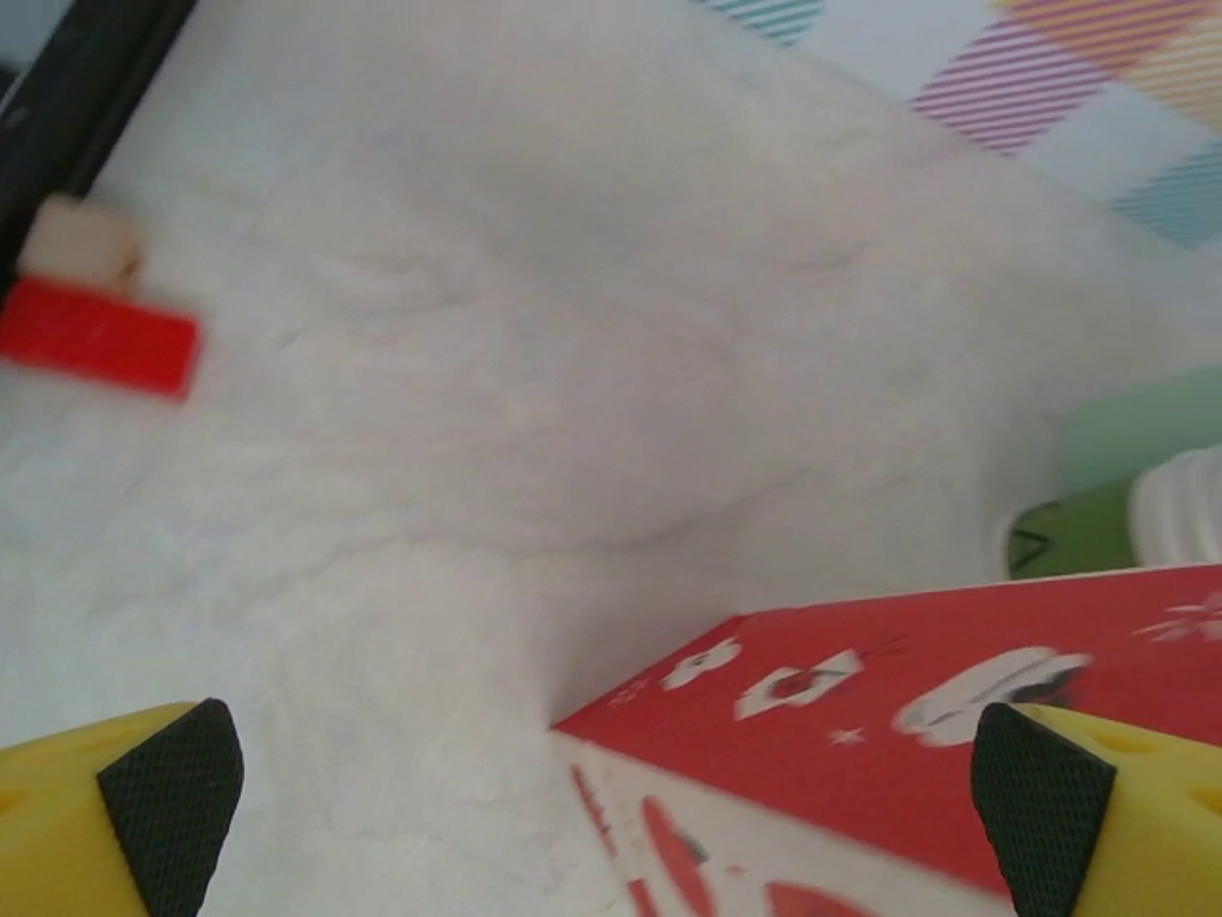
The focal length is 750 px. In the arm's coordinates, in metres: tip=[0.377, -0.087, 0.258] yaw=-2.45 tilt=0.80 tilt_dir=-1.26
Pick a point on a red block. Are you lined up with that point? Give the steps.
Red block: pixel (65, 329)
Spot straight below the gripper: (397, 698)
Error right in the picture ≈ -0.133 m
Error up in the picture ≈ 0.135 m
Picture right, in the arm's axes = (cos(yaw), sin(yaw)) = (cos(-2.45), sin(-2.45)) = (-0.770, -0.638)
Picture up, in the arm's axes = (-sin(yaw), cos(yaw)) = (0.638, -0.770)
Move = error right · picture right + error up · picture up = -0.133 · (-0.770, -0.638) + 0.135 · (0.638, -0.770) = (0.189, -0.019) m
Target = tip + move = (0.377, -0.087) + (0.189, -0.019) = (0.566, -0.106) m
Distance to move = √(0.189² + (-0.019)²) = 0.190 m
Lined up (within 0.02 m)? 0.190 ≥ 0.02, so no
